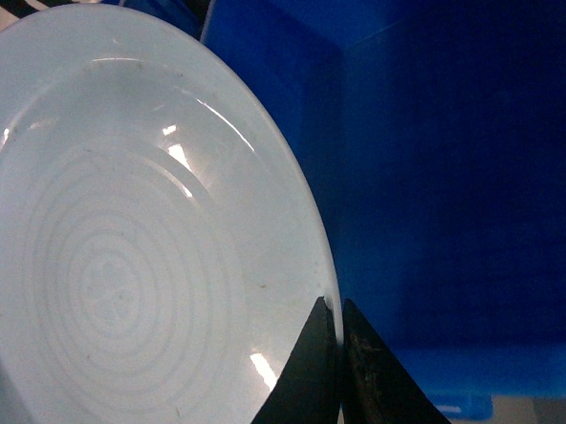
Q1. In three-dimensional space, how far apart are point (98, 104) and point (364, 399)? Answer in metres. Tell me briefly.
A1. The estimated distance from point (364, 399) to point (98, 104) is 0.124 meters.

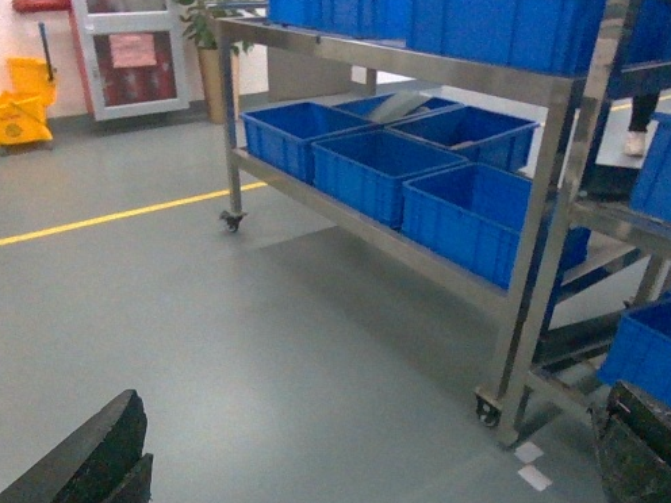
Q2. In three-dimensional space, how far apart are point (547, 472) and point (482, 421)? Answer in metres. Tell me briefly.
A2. The estimated distance from point (482, 421) to point (547, 472) is 0.203 meters.

